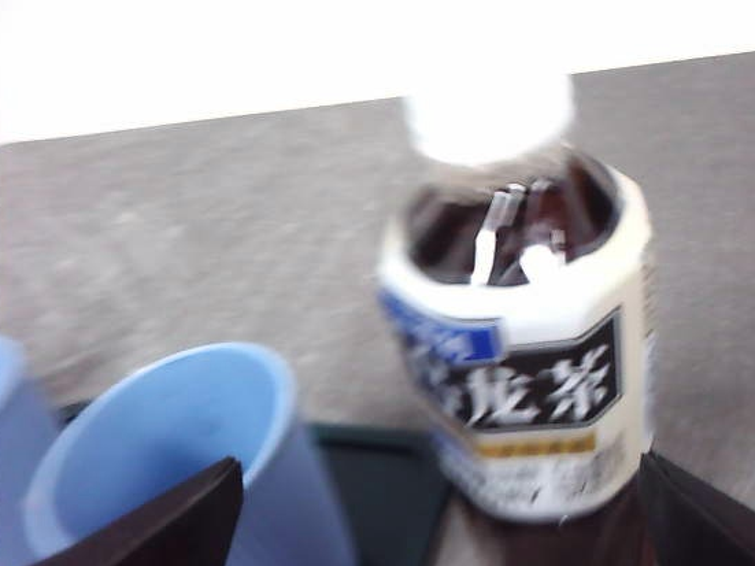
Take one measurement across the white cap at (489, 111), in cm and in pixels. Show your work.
Actual size ≈ 1.5 cm
Edge pixels: (487, 75), (494, 161)
Apparent size = √((494 − 487)² + (161 − 75)²) = 86 px
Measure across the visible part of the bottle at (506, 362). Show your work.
Actual size ≈ 5.7 cm
Edge pixels: (406, 365), (650, 360)
Apparent size = √((650 − 406)² + (365 − 360)²) = 244 px
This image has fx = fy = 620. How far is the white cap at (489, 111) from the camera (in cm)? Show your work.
Distance from the camera = focal length × actual size ÷ apparent size = 620 × 1.5 ÷ 86 = 10.8 cm
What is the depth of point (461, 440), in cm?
15.2
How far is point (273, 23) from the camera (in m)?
0.601
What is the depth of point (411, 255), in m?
0.131
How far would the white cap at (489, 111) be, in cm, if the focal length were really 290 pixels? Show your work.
Distance from the camera = focal length × actual size ÷ apparent size = 290 × 1.5 ÷ 86 = 5.1 cm
